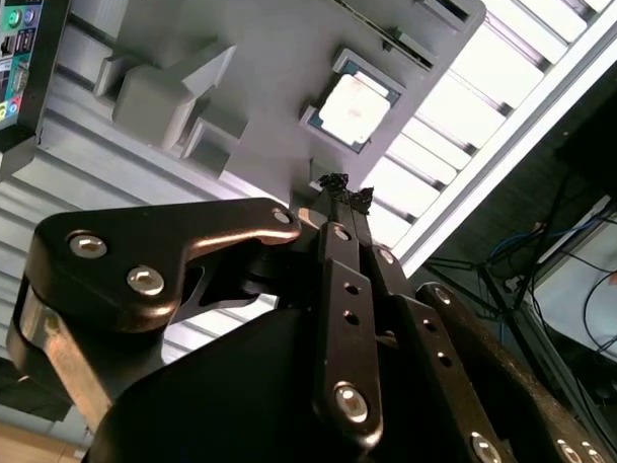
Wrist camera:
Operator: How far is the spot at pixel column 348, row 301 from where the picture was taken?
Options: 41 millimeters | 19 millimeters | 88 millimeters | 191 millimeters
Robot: 88 millimeters
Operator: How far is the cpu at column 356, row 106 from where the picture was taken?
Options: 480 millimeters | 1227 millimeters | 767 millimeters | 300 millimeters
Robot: 300 millimeters
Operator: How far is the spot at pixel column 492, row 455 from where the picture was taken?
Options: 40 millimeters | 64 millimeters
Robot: 64 millimeters
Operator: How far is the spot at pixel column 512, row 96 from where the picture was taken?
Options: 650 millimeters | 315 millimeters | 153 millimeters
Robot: 315 millimeters
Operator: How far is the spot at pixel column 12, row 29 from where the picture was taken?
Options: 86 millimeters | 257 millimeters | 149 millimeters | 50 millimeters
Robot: 257 millimeters
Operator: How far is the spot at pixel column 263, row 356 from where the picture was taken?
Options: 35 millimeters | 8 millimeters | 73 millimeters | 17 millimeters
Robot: 73 millimeters
